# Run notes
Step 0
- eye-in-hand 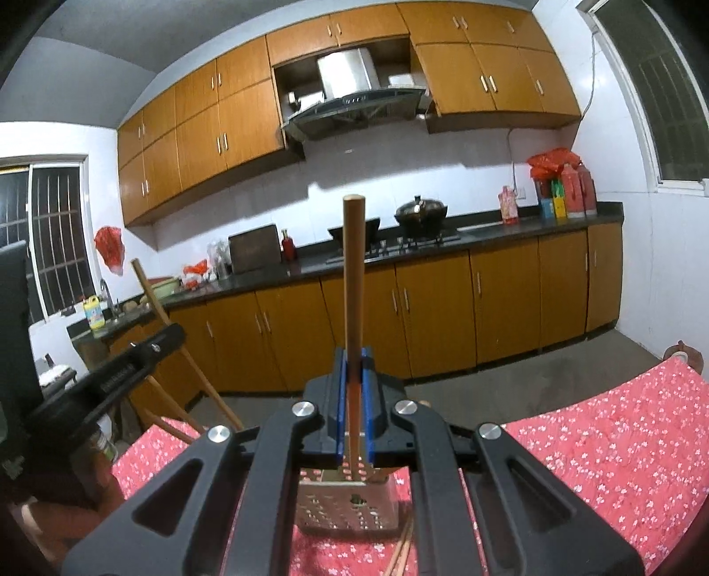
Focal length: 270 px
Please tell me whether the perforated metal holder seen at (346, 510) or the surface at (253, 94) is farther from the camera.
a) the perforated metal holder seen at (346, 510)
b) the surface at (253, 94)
b
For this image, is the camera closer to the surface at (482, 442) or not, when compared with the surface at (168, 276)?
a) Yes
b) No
a
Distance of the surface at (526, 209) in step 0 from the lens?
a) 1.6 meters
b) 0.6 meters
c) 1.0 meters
a
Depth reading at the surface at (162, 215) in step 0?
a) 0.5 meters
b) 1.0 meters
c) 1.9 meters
c
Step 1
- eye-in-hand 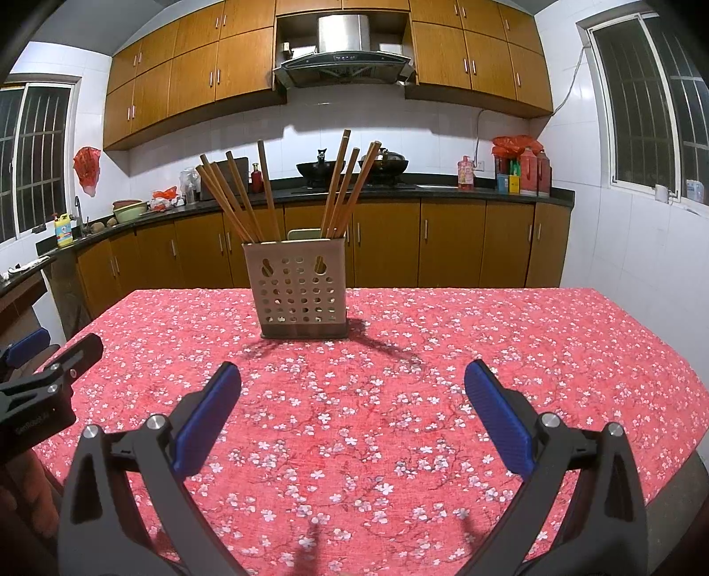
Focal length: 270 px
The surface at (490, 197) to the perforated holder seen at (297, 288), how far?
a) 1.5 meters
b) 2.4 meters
a
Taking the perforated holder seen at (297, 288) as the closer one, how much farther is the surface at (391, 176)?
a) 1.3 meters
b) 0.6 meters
a
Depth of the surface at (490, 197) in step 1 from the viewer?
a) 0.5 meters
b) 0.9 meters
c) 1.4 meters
c
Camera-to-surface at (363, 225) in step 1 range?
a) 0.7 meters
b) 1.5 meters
b
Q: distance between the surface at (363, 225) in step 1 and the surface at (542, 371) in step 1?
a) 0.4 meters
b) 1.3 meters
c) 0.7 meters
b
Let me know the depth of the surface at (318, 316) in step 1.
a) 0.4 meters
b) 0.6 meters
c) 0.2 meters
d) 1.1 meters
a
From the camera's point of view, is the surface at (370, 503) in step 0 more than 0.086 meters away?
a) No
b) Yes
b
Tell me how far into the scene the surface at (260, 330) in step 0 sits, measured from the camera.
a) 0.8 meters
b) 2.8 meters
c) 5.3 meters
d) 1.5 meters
d
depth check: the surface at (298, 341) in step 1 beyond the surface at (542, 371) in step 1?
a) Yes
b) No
a
